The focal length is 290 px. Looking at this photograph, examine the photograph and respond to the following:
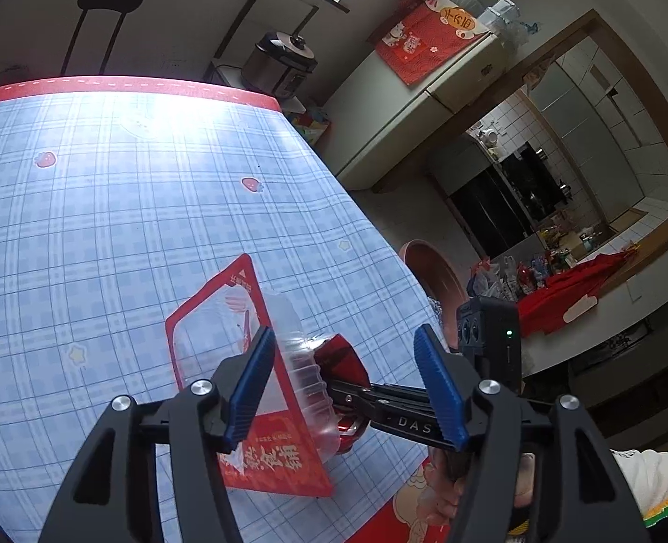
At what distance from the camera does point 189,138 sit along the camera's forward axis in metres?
0.32

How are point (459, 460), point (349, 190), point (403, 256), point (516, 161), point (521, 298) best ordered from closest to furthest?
point (459, 460) < point (403, 256) < point (349, 190) < point (521, 298) < point (516, 161)

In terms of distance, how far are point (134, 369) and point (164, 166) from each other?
221mm

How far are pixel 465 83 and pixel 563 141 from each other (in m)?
2.29

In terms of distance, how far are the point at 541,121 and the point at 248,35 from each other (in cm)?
345.5

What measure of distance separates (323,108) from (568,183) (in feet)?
10.36

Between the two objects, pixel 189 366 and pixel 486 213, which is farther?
pixel 486 213

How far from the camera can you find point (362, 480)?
0.24 metres

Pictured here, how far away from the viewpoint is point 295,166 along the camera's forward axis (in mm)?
419

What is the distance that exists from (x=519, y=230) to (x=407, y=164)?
180.4cm

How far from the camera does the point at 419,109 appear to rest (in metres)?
1.34

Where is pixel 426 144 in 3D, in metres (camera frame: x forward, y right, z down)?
(1.838, 0.647, -0.896)

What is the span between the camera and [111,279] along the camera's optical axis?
7.63 inches

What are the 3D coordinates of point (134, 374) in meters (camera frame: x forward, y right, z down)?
(0.175, -0.156, 0.081)

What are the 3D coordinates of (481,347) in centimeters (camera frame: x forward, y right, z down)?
(17.0, 9.7, 5.2)

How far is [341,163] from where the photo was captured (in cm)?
168.2

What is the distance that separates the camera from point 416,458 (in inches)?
11.69

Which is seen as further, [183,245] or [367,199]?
[367,199]

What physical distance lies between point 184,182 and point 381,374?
12.58 inches

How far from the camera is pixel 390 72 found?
130.6cm

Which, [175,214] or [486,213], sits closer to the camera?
[175,214]

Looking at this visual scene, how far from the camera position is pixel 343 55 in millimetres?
1409

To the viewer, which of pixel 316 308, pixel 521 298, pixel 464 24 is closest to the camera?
pixel 316 308
